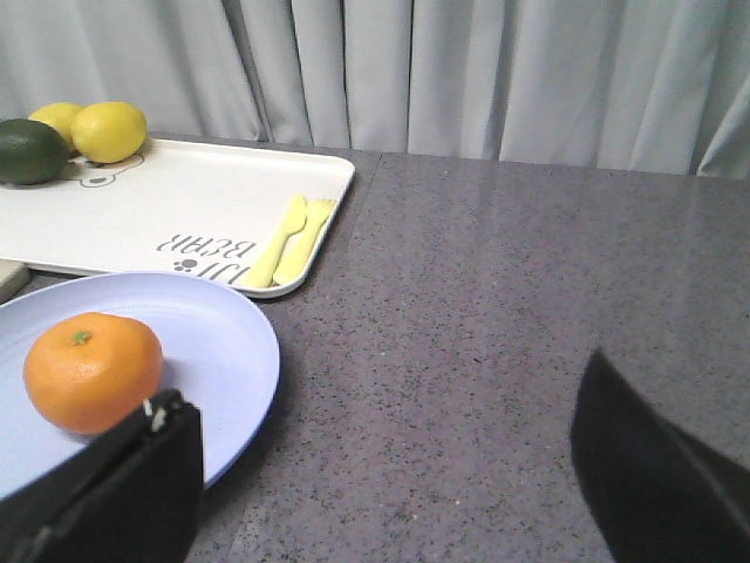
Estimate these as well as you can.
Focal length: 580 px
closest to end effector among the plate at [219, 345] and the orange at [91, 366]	The orange
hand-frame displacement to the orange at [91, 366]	Left 15.9 cm, down 9.4 cm, forward 18.4 cm
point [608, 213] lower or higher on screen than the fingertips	Higher
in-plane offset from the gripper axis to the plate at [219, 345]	Left 11.3 cm, down 12.5 cm
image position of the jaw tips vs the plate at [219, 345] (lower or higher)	Lower
